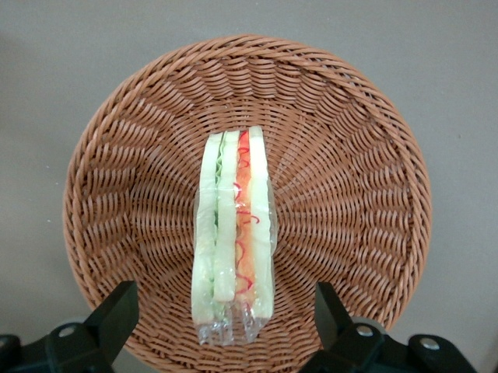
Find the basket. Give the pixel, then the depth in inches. <350, 195>, 11.0 inches
